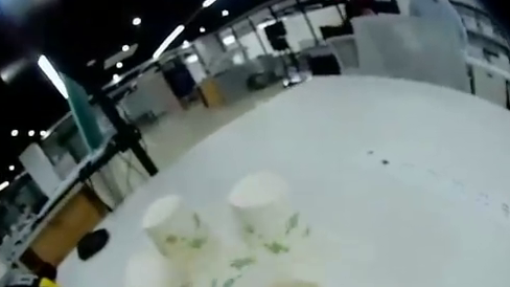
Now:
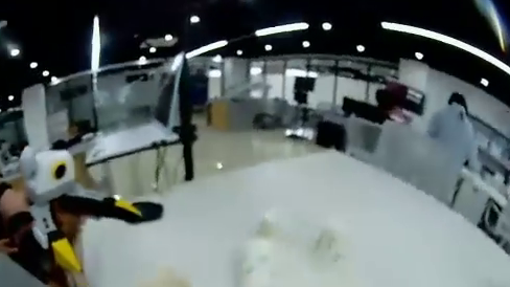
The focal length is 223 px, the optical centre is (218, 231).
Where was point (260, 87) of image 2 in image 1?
[238, 52]
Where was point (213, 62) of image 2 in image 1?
[184, 49]
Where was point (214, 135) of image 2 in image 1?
[213, 114]
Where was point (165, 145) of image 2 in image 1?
[94, 165]
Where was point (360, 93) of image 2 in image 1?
[335, 19]
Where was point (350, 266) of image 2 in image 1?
[330, 244]
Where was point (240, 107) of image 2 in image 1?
[228, 78]
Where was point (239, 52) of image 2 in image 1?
[202, 30]
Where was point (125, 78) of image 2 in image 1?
[112, 99]
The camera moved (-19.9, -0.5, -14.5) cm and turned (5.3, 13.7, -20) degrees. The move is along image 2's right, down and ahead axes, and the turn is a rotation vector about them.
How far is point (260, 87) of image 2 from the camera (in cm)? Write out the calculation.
In image 1: (238, 52)
Lens distortion: too large to triangulate
Estimated depth ≈ 462.0 cm
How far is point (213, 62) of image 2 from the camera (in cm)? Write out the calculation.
In image 1: (184, 49)
Lens distortion: too large to triangulate
Estimated depth ≈ 445.2 cm
